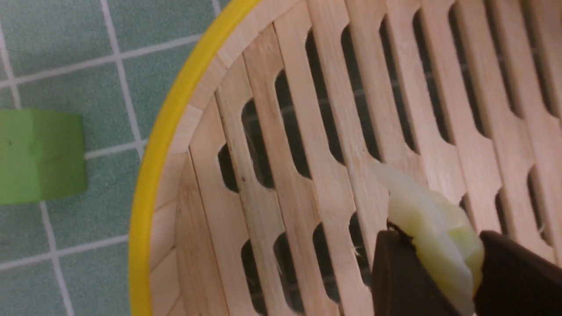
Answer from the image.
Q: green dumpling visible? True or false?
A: true
